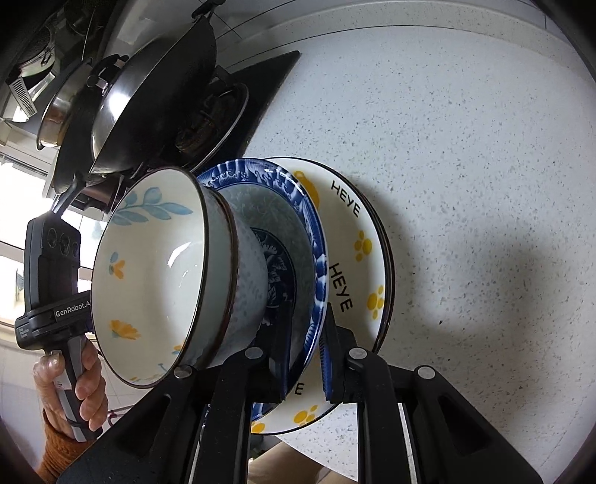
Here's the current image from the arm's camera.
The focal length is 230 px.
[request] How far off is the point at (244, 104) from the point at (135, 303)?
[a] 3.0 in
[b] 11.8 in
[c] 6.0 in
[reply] b
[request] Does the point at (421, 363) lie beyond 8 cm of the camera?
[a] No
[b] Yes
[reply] b
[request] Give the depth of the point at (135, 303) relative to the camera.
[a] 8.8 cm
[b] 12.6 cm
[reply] b
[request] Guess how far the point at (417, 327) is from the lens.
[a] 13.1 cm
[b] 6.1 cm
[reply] a
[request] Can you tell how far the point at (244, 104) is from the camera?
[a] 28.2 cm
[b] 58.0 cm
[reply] a
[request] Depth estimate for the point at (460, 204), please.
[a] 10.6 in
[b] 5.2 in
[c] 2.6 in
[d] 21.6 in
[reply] b
